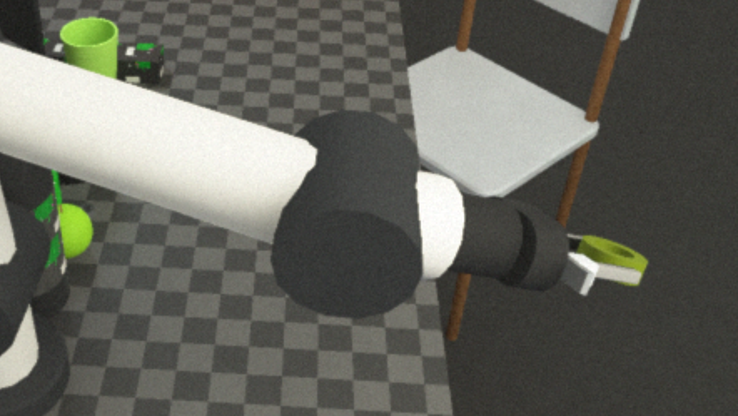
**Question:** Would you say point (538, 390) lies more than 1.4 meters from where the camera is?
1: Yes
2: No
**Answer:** 1

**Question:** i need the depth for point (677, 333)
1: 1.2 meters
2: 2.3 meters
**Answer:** 2

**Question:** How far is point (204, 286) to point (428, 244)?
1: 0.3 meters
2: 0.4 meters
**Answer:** 2

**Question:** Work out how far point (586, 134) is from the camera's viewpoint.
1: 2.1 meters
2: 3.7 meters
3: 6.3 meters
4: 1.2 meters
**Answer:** 1

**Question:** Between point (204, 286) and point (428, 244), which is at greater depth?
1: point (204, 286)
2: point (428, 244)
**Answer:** 1

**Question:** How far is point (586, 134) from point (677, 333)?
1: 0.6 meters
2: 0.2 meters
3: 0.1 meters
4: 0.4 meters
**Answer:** 1

